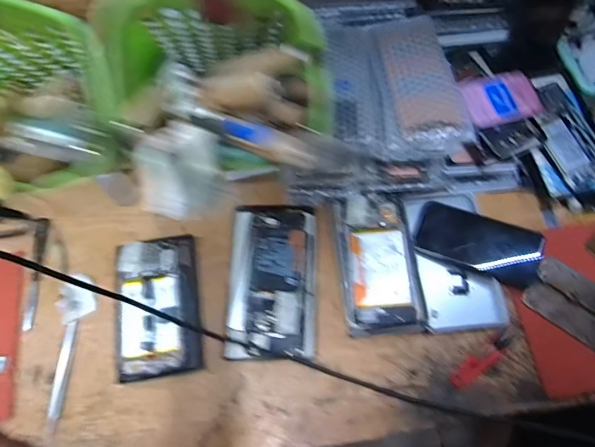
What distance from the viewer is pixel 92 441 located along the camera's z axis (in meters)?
0.47

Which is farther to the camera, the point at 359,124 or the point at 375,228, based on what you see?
the point at 375,228

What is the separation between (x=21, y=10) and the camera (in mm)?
198

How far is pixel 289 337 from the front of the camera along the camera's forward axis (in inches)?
19.31

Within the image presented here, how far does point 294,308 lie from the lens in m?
0.50

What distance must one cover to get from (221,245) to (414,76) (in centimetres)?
32.0

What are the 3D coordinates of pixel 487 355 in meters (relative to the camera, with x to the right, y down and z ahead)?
(0.225, 0.156, 0.475)

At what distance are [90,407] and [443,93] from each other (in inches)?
21.07

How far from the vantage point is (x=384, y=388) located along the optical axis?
1.553 feet

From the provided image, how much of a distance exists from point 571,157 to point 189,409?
22.35 inches

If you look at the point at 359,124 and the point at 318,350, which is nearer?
the point at 359,124

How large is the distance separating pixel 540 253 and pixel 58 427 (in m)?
0.60

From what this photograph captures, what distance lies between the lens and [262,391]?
0.48 metres

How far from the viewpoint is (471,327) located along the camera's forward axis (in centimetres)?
49.2

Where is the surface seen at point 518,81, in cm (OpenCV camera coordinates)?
(29.1, -18.6, 52.6)

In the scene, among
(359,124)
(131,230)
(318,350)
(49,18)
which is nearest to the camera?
(49,18)

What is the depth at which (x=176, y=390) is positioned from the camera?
0.49 meters

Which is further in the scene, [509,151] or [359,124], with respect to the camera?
[509,151]

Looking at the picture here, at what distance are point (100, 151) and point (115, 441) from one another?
1.265 feet

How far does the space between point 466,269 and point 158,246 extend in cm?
39.6

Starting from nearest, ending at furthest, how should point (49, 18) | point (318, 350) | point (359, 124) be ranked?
point (49, 18)
point (359, 124)
point (318, 350)

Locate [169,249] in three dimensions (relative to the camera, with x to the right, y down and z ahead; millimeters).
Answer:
(-162, 33, 536)

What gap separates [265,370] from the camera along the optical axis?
0.50 m
